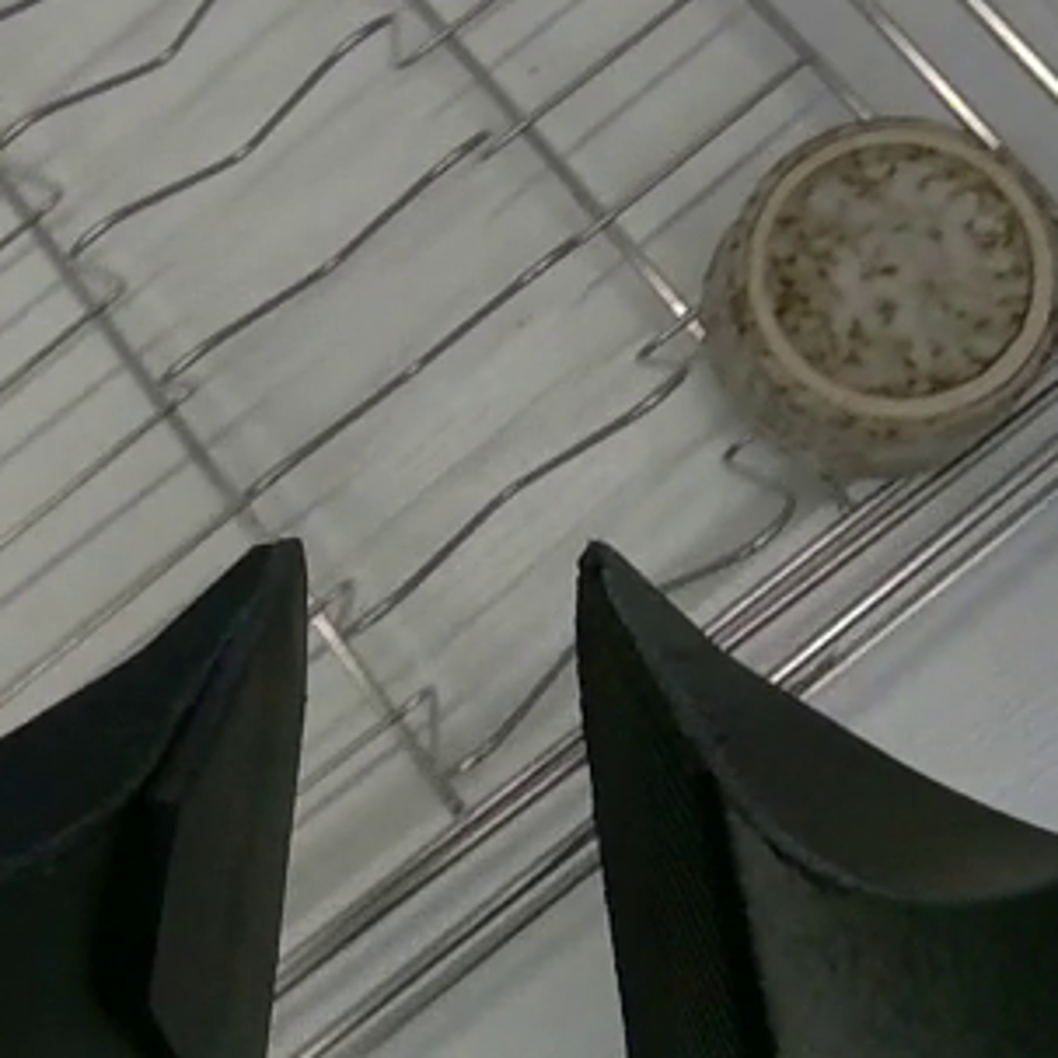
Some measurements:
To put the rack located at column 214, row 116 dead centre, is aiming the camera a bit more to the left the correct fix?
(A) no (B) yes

(B) yes

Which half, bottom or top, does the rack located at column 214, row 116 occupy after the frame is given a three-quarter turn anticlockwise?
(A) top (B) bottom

(A) top

